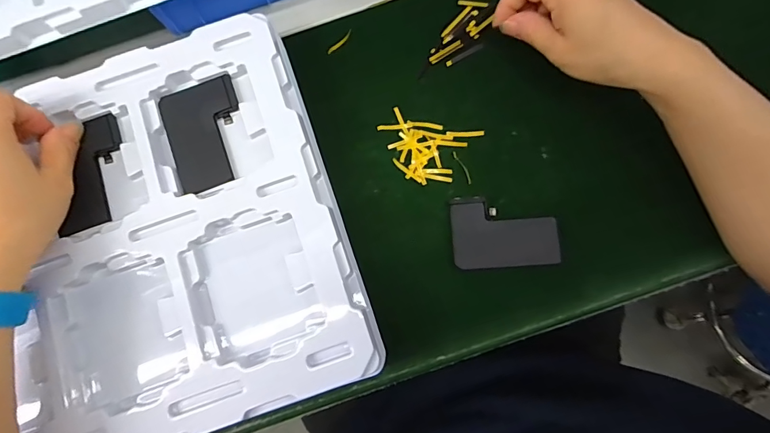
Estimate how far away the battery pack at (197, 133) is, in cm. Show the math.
Edge pixels: (192, 86), (220, 184)
Actual size ~ 7.6 cm
Apparent size = sqrt((220 - 192)**2 + (184 - 86)**2) = 102 px
Focal length ~ 410 px
Depth = focal length * actual size / apparent size = 410 * 7.6 / 102 = 30.5 cm
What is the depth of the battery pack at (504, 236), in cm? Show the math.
Edge pixels: (451, 234), (558, 235)
Actual size ~ 8.2 cm
Apparent size = sqrt((558 - 451)**2 + (235 - 234)**2) = 107 px
Depth = focal length * actual size / apparent size = 410 * 8.2 / 107 = 31.4 cm
